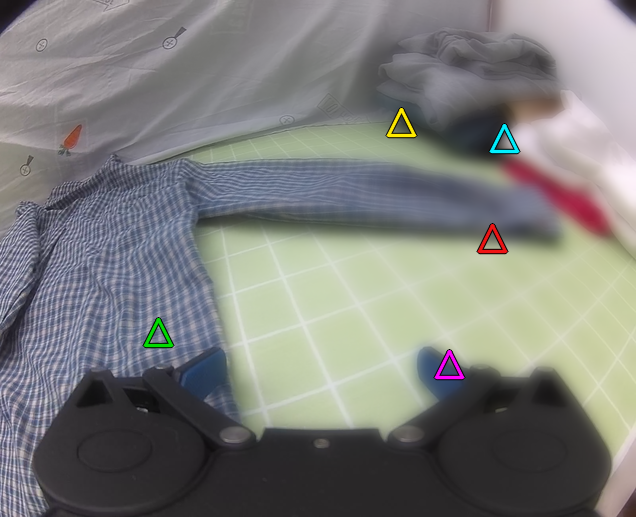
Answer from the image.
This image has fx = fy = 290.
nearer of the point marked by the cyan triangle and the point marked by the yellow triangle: point marked by the cyan triangle
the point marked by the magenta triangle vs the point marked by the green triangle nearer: point marked by the magenta triangle
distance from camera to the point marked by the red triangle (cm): 24
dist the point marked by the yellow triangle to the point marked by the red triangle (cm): 39
